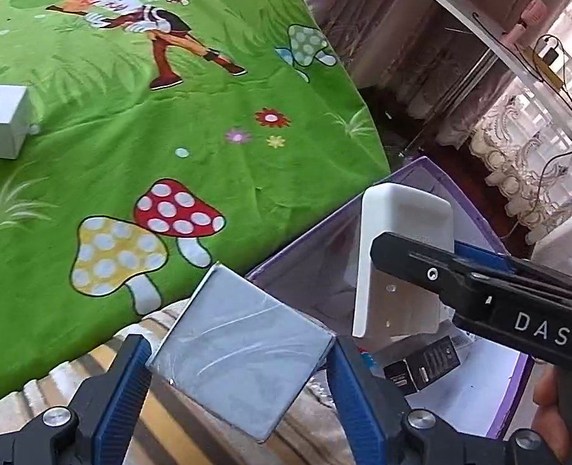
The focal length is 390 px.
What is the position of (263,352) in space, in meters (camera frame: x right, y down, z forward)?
(-0.006, 0.035, 0.108)

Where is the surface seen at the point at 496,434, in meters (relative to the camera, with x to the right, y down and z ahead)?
(0.193, 0.174, 0.272)

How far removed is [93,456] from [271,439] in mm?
92

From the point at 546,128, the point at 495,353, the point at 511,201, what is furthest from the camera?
the point at 511,201

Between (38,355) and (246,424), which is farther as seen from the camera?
(38,355)

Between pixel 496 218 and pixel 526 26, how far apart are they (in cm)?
101.4

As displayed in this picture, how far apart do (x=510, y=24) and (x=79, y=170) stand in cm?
160.0

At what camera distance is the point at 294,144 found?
0.353 m

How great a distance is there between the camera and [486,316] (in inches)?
4.70

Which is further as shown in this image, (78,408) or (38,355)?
(38,355)

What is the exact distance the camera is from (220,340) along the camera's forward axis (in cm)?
10.8

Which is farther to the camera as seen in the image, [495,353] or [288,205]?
[495,353]

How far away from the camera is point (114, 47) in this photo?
33.1cm

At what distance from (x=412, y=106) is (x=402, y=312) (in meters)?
1.661

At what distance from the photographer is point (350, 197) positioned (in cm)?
34.8

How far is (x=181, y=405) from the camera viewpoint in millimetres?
141

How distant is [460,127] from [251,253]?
1.623 m

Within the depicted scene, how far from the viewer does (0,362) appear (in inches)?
6.37

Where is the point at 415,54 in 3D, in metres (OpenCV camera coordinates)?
(0.593, -0.785, 1.521)

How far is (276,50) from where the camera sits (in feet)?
1.370

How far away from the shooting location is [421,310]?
0.691ft

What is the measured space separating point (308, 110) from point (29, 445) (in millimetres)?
380

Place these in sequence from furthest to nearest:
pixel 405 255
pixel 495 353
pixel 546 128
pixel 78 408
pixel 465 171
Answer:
1. pixel 465 171
2. pixel 546 128
3. pixel 495 353
4. pixel 405 255
5. pixel 78 408
